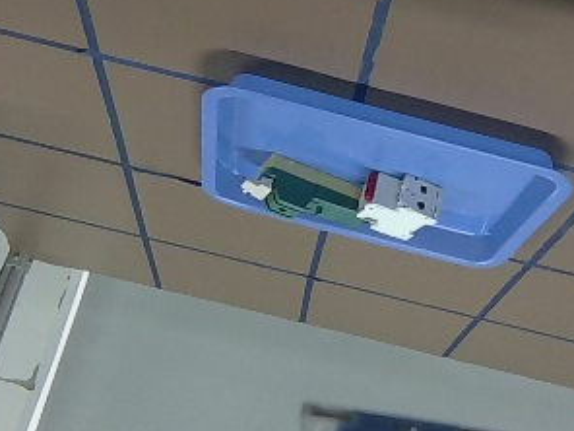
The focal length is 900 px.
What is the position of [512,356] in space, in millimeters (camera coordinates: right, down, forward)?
(343, 214, 1362)

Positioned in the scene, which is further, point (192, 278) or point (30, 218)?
point (192, 278)

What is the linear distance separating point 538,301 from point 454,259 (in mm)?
207

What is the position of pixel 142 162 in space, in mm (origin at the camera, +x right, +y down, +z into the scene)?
(-161, -60, 1016)

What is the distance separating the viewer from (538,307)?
1.149m

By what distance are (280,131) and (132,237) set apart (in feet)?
1.542

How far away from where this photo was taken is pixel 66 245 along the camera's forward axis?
1.373 meters

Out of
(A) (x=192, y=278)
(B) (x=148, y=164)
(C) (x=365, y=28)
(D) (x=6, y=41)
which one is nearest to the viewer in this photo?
(C) (x=365, y=28)

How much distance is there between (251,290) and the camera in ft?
4.491

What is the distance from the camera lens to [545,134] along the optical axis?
2.486 feet

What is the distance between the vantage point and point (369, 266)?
1.155 metres

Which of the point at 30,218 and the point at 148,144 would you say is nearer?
the point at 148,144

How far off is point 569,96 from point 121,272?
2.963 feet

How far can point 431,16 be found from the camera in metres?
0.646

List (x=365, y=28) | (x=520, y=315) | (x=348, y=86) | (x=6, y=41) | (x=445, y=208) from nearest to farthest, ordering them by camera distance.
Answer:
(x=365, y=28) < (x=348, y=86) < (x=6, y=41) < (x=445, y=208) < (x=520, y=315)

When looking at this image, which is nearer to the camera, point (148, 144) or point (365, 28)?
point (365, 28)

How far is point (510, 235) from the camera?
0.906 m

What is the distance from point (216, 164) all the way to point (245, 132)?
53 mm

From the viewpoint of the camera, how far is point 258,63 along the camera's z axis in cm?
76.2

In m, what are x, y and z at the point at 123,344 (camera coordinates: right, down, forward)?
(-0.465, 0.367, 2.592)

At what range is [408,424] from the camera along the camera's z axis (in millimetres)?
144

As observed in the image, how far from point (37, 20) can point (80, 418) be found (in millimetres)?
1933

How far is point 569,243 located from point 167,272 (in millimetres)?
650
